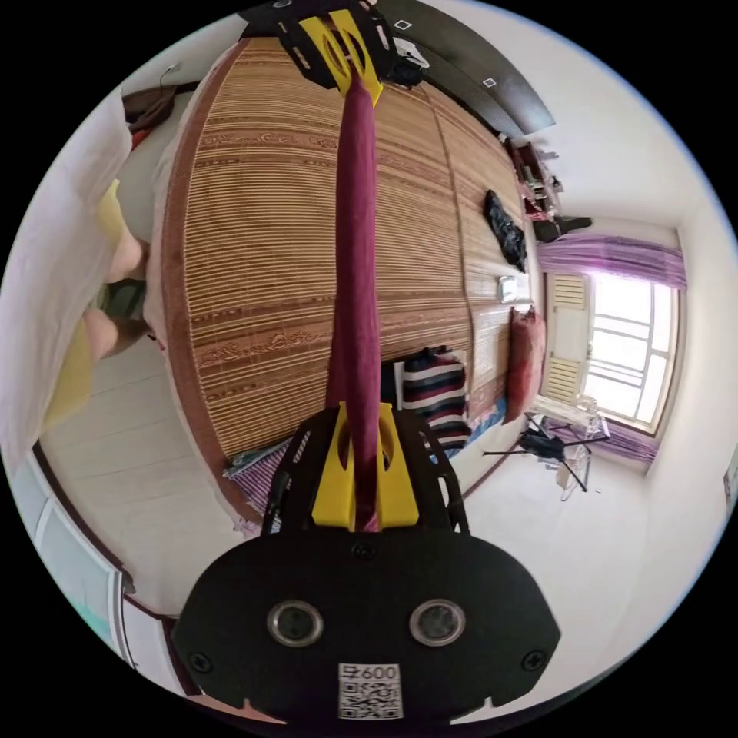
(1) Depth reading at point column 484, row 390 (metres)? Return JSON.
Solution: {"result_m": 1.21}
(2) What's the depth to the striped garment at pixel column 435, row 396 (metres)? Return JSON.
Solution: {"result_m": 0.72}
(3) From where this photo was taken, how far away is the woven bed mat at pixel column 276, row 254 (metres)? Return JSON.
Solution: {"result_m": 0.43}
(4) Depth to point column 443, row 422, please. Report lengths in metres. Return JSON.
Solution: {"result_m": 0.76}
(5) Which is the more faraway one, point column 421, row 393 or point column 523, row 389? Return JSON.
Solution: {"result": "point column 523, row 389"}
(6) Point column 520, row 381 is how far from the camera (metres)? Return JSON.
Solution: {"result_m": 1.33}
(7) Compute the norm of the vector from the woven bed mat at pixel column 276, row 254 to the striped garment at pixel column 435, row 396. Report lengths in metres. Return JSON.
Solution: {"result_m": 0.64}
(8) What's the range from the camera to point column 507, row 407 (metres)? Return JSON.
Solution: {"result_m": 1.44}
